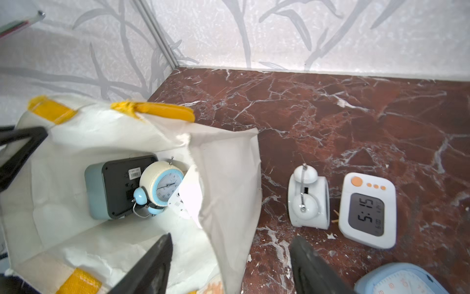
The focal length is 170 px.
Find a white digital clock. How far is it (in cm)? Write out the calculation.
Position in the image: (368, 211)
Endpoints: (366, 244), (371, 175)
Size in the image = sqrt((371 - 366)^2 + (244 - 175)^2) = 69 px
True size: about 10.0 cm
Distance from the camera = focal length * true size / size in the image = 170 * 10.0 / 69 = 24.6 cm
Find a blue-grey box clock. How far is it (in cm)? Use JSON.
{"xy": [114, 188], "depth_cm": 29.7}
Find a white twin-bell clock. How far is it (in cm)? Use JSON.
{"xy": [309, 203], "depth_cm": 22.4}
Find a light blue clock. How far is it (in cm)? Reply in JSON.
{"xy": [401, 280], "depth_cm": 20.8}
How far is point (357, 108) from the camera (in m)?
0.387
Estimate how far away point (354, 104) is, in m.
0.395
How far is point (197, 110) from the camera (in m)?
0.550
